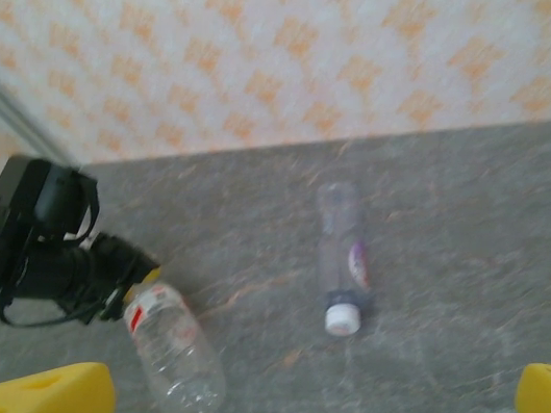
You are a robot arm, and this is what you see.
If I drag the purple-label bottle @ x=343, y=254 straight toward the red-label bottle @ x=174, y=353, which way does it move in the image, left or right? left
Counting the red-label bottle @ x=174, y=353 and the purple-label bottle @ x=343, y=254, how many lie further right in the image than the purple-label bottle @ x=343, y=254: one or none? none
